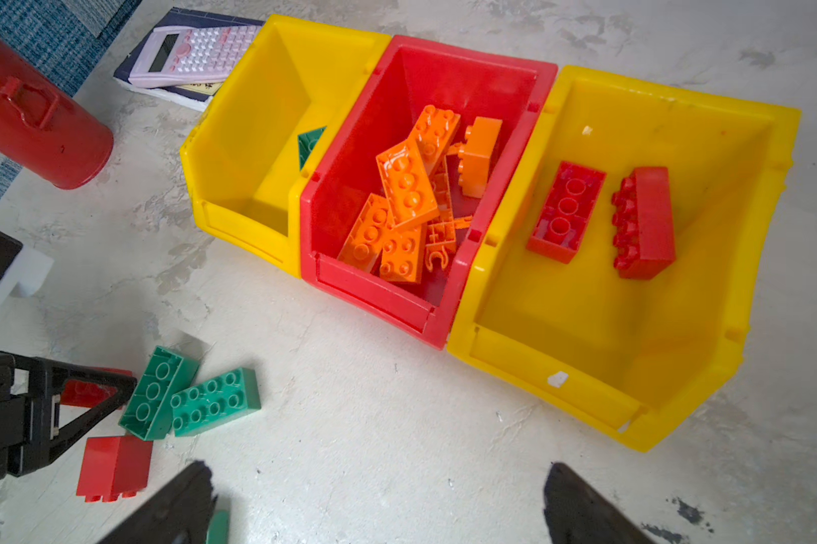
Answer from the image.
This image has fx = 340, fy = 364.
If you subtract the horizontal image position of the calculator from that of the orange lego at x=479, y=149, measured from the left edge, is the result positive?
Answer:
yes
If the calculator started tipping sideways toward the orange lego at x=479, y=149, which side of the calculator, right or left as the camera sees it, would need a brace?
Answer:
right
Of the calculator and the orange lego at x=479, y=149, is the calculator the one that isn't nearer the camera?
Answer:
yes
